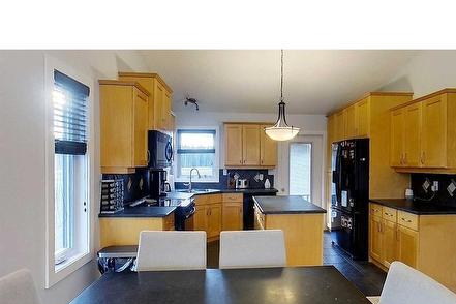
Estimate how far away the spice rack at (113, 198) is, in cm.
329.7
